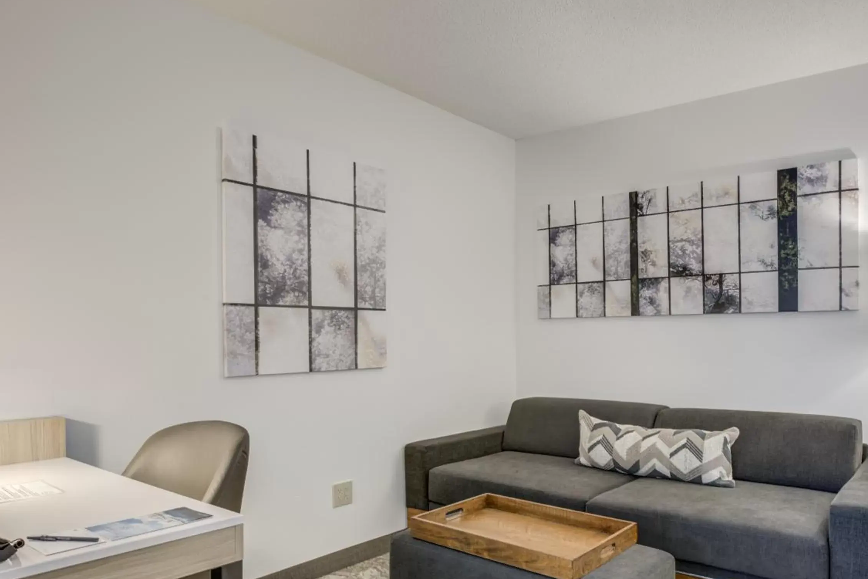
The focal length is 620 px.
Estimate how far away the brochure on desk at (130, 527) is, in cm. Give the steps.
Edges: (35, 548), (209, 513)
Physical span ≈ 37.6 cm
Span in pixels = √((209 − 35)² + (548 − 513)²) = 177 px
Distance from the camera = focal length × physical span / span in pixels = 620 × 37.6 / 177 = 131.7 cm
